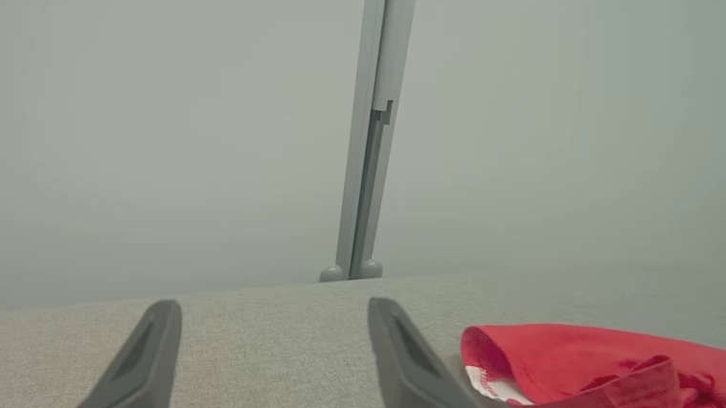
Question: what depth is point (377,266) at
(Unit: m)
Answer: 0.828

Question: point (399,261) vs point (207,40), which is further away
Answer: point (399,261)

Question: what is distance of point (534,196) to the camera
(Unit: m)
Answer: 0.894

